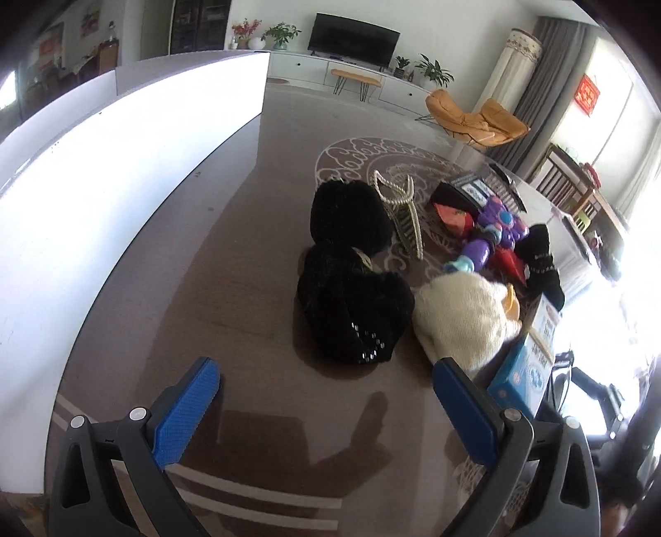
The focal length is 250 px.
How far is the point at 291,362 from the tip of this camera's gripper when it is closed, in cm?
1.9

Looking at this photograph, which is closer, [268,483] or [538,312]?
[268,483]

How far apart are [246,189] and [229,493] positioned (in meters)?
0.22

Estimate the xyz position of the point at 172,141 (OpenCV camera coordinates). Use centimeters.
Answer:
(-11.9, -11.6, 15.2)

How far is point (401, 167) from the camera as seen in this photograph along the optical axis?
0.29 meters

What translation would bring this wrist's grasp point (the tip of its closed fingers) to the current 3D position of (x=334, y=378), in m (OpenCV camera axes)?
(0.007, 0.017, 0.005)

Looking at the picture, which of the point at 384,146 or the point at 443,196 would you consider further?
the point at 384,146

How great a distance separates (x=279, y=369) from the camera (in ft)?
0.43

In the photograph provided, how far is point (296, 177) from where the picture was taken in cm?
23.0

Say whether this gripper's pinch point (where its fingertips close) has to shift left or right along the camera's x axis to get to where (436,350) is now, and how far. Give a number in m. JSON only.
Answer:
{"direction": "right", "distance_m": 0.072}

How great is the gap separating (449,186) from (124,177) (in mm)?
291

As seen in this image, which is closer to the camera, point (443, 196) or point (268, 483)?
point (268, 483)

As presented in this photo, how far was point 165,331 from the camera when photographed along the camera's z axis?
126mm

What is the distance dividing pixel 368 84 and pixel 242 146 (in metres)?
2.48

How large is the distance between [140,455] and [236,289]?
0.385ft

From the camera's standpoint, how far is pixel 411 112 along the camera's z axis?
2.06 m

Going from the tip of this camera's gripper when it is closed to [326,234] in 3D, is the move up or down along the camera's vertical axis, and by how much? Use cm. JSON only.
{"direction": "up", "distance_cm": 6.7}

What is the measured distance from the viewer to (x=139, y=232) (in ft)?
0.52

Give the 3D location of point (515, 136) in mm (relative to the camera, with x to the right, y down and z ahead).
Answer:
(1583, -1229, 1354)

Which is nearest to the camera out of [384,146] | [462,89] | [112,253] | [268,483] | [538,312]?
[268,483]

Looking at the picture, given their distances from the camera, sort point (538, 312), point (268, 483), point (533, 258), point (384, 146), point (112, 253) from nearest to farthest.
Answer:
point (268, 483), point (112, 253), point (538, 312), point (533, 258), point (384, 146)

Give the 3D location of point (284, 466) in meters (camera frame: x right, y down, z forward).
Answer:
(-0.019, 0.090, 0.103)

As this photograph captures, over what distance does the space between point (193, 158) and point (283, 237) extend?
0.13m

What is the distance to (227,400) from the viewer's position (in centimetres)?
11.6

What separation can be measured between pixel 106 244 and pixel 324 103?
454mm

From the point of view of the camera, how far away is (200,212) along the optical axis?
0.594 feet

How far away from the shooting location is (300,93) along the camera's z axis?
0.42 m
